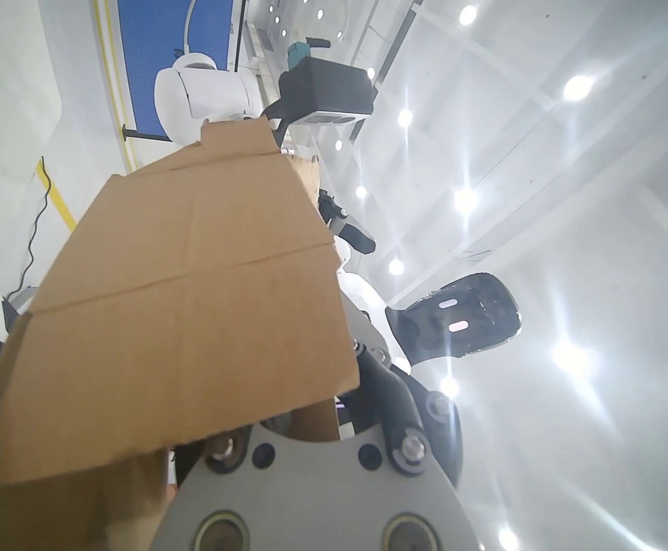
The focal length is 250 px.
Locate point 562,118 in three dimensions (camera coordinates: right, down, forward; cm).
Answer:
(318.3, -212.4, 296.3)

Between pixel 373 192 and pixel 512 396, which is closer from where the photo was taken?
pixel 512 396

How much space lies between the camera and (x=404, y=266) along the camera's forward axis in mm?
5151

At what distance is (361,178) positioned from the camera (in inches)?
214.58

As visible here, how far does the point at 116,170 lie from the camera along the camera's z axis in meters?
2.471

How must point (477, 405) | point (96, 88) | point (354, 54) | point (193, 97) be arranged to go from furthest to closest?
point (354, 54) → point (477, 405) → point (96, 88) → point (193, 97)

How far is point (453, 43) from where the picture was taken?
360.1 cm

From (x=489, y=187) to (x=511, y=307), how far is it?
4386mm

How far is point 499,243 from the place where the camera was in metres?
3.861

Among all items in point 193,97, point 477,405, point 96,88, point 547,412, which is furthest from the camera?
point 477,405

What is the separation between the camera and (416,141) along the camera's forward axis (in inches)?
175.67

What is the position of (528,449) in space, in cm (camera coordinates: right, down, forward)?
(294.4, 237.0, 324.3)

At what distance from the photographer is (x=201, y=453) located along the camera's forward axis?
6.1 cm

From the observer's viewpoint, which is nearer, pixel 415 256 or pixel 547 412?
pixel 547 412

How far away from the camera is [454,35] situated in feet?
11.549

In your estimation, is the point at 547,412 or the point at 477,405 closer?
the point at 547,412

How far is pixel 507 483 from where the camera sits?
341.6 centimetres

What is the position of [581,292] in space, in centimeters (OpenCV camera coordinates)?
(325.9, 14.8, 288.7)

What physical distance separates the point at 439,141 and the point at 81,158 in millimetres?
4895

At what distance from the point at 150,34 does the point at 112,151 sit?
43.89 inches

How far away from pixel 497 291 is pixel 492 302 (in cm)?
2.5

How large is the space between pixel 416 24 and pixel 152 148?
15.493 ft

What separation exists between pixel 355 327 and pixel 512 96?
4987mm
